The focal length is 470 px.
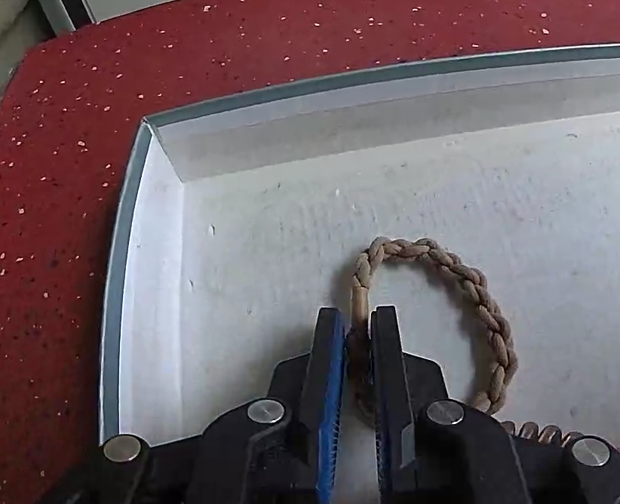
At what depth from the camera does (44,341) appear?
0.512 feet

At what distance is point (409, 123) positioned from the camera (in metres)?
0.157

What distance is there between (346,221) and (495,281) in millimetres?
52

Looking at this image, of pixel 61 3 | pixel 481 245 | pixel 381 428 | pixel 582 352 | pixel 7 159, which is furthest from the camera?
pixel 61 3

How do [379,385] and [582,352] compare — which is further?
[582,352]

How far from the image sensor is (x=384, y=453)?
0.078 m

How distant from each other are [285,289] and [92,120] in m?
0.144

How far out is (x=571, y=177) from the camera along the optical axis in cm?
14.6

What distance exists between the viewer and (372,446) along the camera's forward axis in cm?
11.8

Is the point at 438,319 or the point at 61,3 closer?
the point at 438,319

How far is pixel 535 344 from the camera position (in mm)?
123

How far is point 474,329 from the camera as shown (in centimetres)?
12.8

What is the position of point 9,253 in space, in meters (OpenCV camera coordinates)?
(-0.137, 0.005, 0.180)

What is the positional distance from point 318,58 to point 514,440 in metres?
0.185

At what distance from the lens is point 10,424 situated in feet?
0.466

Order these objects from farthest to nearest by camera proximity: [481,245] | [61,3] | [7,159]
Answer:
[61,3] → [7,159] → [481,245]

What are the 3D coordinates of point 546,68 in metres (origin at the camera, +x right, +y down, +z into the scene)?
(0.083, -0.064, 0.140)

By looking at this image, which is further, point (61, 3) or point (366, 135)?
point (61, 3)

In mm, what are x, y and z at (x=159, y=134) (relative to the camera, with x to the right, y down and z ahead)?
(-52, -38, 149)

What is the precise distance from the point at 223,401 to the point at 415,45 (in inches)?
6.80

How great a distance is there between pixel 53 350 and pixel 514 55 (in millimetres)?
196

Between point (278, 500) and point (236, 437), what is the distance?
13 millimetres

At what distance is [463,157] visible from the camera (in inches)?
6.20
